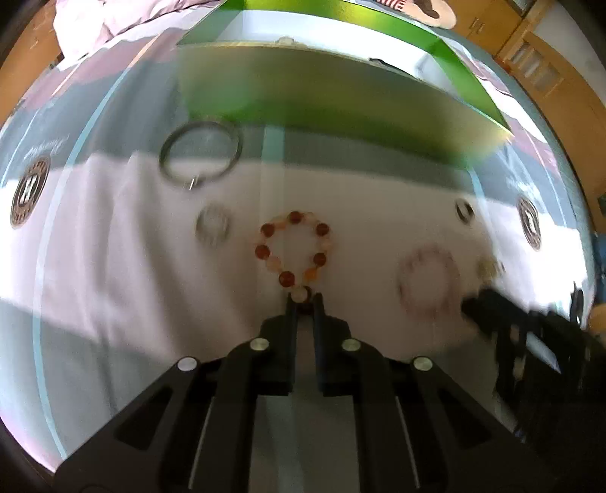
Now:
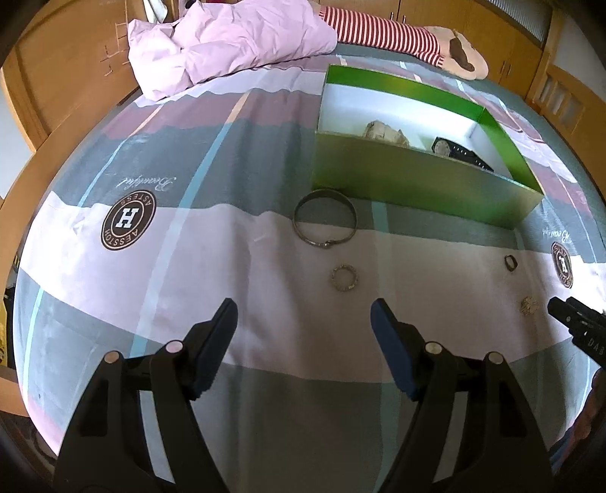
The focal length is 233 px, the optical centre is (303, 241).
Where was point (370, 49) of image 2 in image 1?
out of view
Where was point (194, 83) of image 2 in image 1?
[114, 35]
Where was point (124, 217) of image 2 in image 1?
[26, 190]
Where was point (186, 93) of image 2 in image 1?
[104, 46]
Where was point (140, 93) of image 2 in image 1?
[62, 57]
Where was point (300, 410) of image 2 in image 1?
hidden
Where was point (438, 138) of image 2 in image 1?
[370, 60]
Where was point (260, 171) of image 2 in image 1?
[142, 110]
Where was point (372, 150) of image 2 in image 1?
[249, 57]
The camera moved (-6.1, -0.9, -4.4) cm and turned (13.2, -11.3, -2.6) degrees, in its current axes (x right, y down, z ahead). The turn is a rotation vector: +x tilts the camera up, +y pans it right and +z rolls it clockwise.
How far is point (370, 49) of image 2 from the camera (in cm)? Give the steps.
Same point in image 1: out of view, so can't triangulate
Estimated depth ~ 64.3 cm
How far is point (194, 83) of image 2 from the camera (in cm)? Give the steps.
Same point in image 1: (114, 35)
Lens distortion: too large to triangulate
Estimated depth ~ 38.7 cm
